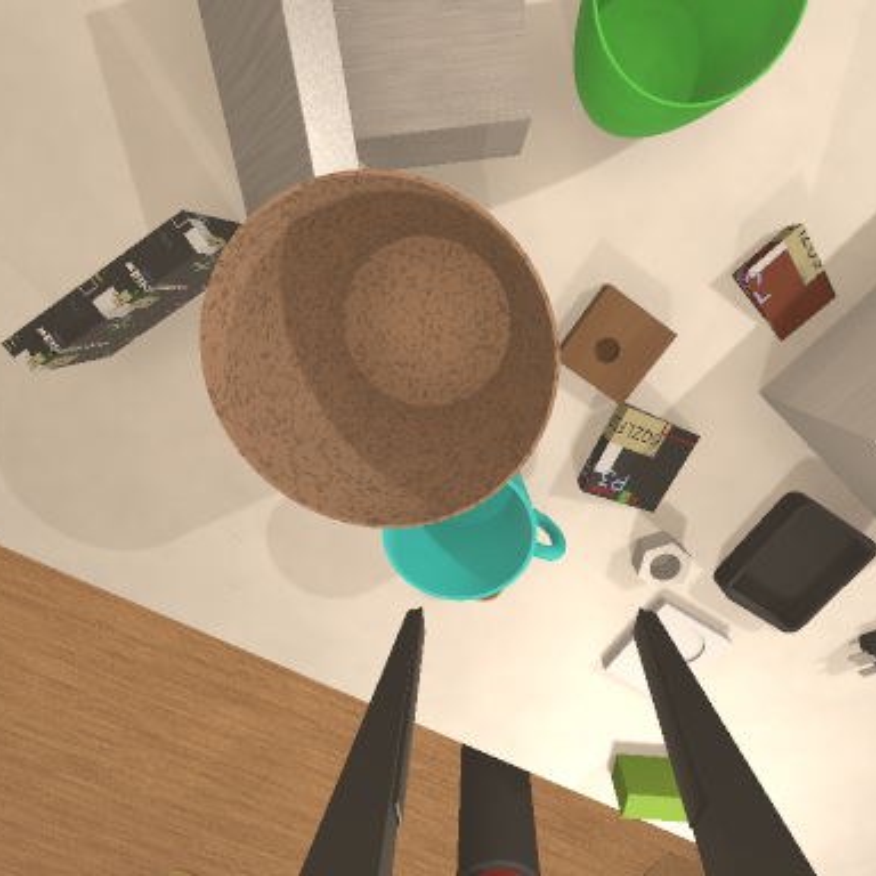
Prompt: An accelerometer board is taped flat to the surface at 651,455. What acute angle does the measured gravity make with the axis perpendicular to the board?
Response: Roughly 17°

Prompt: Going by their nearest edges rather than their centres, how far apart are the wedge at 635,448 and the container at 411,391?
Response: Roughly 9.0 cm

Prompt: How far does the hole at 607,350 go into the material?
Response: Roughly 1.2 cm

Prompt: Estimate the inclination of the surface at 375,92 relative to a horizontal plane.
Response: Roughly 0°

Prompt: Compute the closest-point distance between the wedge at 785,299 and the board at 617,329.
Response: Roughly 5.4 cm

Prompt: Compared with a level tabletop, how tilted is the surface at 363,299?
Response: Roughly 0°

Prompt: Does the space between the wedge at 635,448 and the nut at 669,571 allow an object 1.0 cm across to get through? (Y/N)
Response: Y

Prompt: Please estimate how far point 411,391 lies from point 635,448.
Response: Roughly 17.1 cm

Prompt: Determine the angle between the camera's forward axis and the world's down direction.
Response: Roughly 19°

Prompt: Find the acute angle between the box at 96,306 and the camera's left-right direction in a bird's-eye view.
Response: Roughly 32°

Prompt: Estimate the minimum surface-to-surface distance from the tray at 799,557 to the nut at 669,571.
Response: Roughly 3.4 cm

